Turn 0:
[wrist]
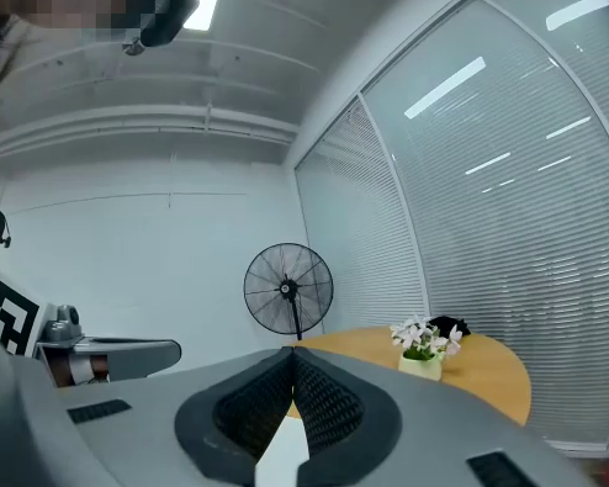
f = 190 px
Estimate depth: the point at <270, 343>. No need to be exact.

The point at <270, 343> sits about 1.7 m away.

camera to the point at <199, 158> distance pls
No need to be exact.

The depth is 1.9 m.

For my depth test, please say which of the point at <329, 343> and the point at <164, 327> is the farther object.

That would be the point at <164, 327>.

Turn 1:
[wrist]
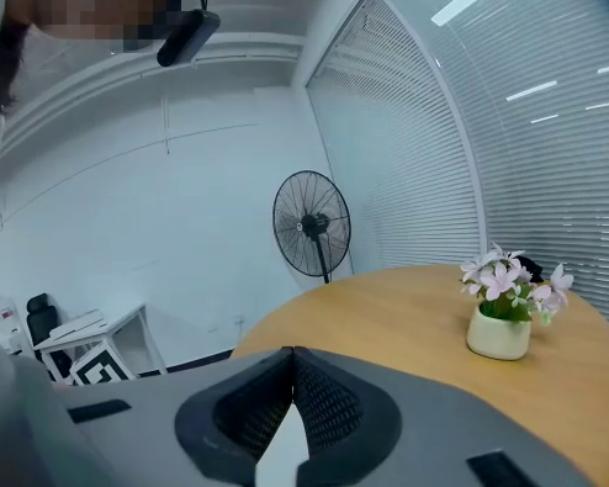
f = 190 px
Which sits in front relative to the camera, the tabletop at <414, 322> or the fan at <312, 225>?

The tabletop, it seems.

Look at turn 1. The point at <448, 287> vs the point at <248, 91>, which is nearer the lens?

The point at <448, 287>.

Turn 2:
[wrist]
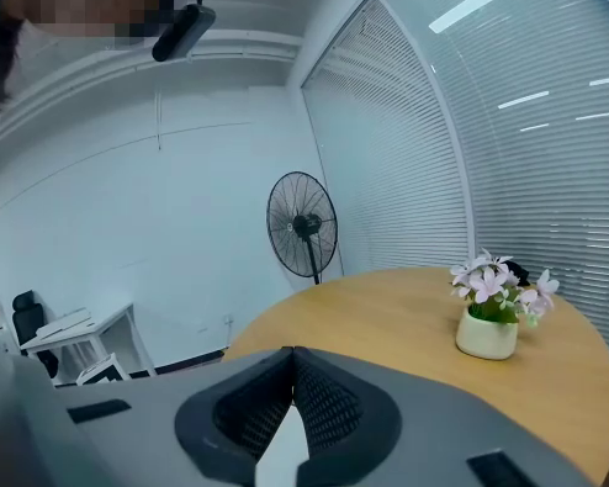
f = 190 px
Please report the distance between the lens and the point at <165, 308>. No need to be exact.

The point at <165, 308> sits about 1.3 m away.

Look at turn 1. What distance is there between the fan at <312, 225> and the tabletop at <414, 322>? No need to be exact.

approx 1.1 m

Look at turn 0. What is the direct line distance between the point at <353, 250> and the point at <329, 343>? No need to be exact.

approx 0.8 m

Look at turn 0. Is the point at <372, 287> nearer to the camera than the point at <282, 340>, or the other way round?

Going with the point at <372, 287>.

